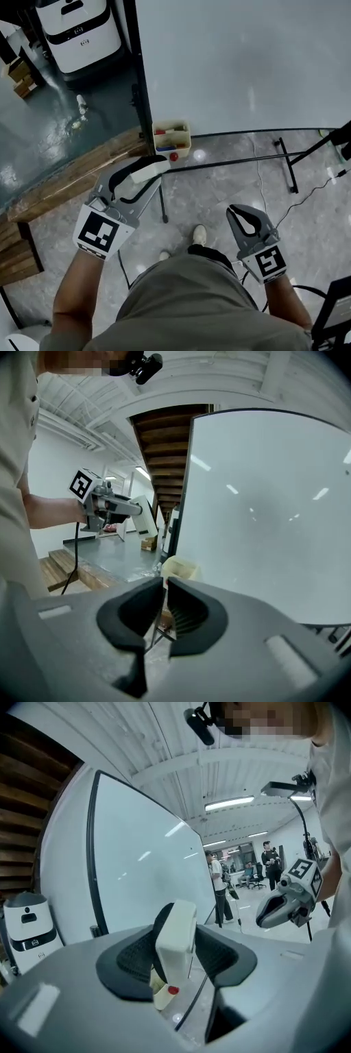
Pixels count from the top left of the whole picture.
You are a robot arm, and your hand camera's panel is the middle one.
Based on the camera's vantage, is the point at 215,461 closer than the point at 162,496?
Yes

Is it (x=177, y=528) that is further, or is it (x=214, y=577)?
(x=177, y=528)

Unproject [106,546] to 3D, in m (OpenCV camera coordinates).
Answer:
(-1.594, 0.482, 2.068)

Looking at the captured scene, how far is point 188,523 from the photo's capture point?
43.4cm

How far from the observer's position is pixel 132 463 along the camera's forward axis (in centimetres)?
263.7

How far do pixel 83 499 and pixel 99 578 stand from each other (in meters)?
1.306

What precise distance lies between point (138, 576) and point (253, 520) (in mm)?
1470

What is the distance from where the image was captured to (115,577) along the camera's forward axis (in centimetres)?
112.8

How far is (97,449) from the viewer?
164.3cm

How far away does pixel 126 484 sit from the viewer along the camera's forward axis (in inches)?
111.39

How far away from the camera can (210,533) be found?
389mm

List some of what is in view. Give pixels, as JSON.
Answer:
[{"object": "board", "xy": [274, 509]}]

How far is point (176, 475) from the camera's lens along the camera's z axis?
2139mm

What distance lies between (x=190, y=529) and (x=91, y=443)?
108.81 inches

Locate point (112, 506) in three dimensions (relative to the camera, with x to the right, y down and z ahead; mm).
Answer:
(-145, -47, 208)

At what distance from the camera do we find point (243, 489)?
12.87 inches

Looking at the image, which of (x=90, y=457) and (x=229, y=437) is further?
(x=90, y=457)

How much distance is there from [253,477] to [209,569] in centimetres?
38.0
